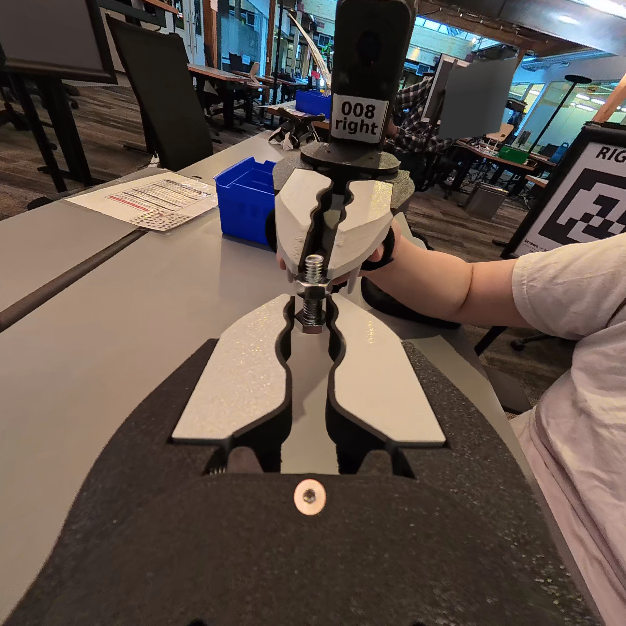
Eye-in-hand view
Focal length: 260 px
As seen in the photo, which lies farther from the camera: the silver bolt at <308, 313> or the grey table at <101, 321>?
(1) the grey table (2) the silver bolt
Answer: 1
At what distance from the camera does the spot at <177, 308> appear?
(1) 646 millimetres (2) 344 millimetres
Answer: 2
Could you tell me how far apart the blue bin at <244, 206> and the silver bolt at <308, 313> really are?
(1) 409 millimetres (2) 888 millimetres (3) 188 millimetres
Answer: 1
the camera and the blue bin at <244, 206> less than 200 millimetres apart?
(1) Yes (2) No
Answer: 2
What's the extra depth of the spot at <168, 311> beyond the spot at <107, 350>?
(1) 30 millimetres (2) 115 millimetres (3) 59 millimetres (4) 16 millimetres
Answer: 3
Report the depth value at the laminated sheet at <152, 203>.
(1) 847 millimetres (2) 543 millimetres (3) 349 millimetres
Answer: 2
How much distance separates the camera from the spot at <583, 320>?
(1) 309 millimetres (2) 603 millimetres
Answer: 1
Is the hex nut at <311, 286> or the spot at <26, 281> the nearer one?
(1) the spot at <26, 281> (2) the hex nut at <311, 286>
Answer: 2
